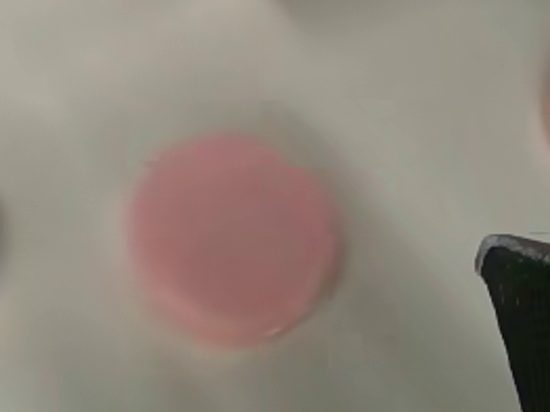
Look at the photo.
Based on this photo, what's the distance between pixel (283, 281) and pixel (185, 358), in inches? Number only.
1.3

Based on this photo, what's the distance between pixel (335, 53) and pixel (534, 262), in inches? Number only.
7.0

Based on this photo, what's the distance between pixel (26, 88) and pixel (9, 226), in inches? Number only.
1.9

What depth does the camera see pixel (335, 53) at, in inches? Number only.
10.5

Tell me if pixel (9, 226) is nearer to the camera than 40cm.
Yep

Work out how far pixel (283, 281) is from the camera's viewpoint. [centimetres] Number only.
21.4

